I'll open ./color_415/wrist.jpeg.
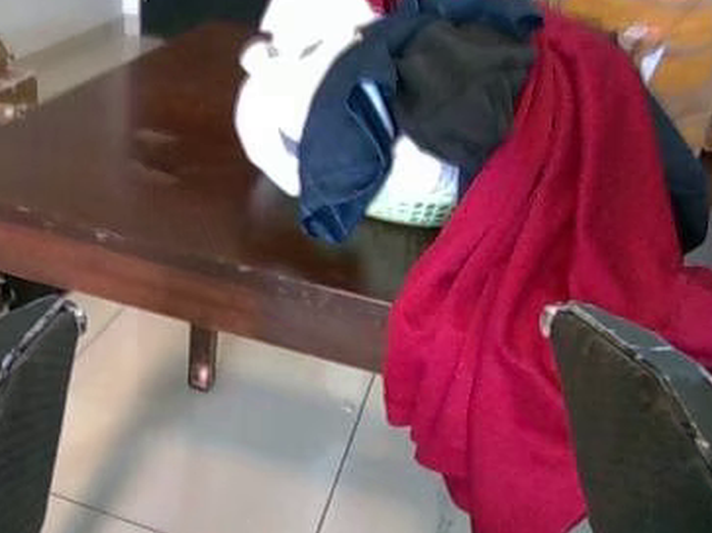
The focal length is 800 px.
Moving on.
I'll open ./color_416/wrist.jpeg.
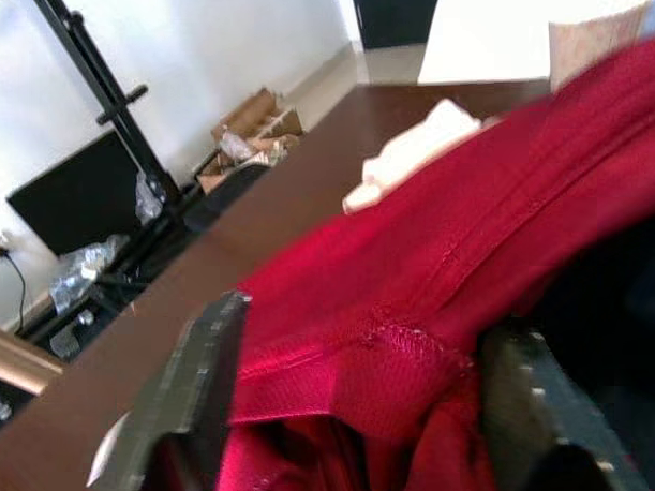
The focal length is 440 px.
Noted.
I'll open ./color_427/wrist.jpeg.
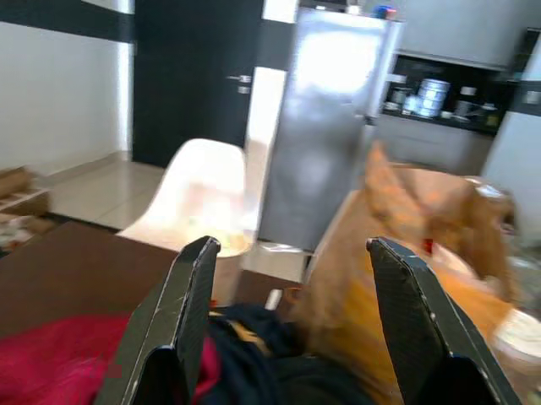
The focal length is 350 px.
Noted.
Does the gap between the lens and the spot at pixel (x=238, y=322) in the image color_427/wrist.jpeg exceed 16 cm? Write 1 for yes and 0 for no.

1

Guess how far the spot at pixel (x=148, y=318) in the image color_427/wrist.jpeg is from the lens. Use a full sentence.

The estimated depth of the spot at pixel (x=148, y=318) in the image color_427/wrist.jpeg from the camera is 7.2 cm.

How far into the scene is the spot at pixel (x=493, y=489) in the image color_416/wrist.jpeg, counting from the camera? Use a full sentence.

Seen from the camera, the spot at pixel (x=493, y=489) in the image color_416/wrist.jpeg lies at a depth of 7.9 cm.

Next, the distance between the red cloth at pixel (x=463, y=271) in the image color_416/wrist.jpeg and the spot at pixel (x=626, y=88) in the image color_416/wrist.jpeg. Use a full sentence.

In the real scene, the red cloth at pixel (x=463, y=271) in the image color_416/wrist.jpeg and the spot at pixel (x=626, y=88) in the image color_416/wrist.jpeg are separated by 4.8 cm, point to point.

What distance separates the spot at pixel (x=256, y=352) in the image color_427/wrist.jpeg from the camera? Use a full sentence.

The scene depth at the spot at pixel (x=256, y=352) in the image color_427/wrist.jpeg is 27.2 cm.

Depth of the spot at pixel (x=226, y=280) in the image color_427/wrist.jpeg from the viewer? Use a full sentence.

The spot at pixel (x=226, y=280) in the image color_427/wrist.jpeg sits 51.7 cm from the camera.

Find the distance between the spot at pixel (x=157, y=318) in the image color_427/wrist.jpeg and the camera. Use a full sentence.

In camera coordinates, the spot at pixel (x=157, y=318) in the image color_427/wrist.jpeg has a depth of 7.2 cm.

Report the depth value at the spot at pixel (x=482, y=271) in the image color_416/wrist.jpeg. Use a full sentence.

The scene depth at the spot at pixel (x=482, y=271) in the image color_416/wrist.jpeg is 8.7 cm.

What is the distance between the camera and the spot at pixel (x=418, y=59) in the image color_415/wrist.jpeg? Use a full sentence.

The range from the camera to the spot at pixel (x=418, y=59) in the image color_415/wrist.jpeg is 55.2 cm.

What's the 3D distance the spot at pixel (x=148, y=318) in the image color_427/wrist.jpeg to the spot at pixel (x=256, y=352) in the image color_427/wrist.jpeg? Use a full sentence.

The actual distance between the spot at pixel (x=148, y=318) in the image color_427/wrist.jpeg and the spot at pixel (x=256, y=352) in the image color_427/wrist.jpeg is close to 22.3 cm.

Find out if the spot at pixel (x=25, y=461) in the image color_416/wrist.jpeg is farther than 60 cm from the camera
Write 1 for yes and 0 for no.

0

